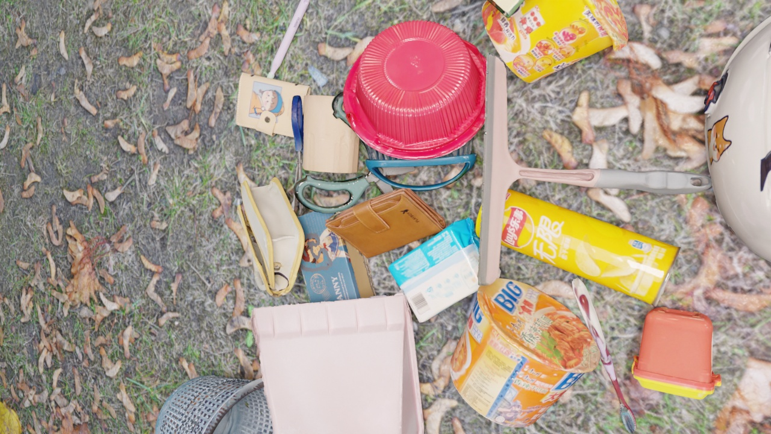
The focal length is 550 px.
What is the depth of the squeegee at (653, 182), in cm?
59.9
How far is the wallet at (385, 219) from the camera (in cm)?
74.1
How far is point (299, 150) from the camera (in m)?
0.800
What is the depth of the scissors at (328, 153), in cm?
74.6
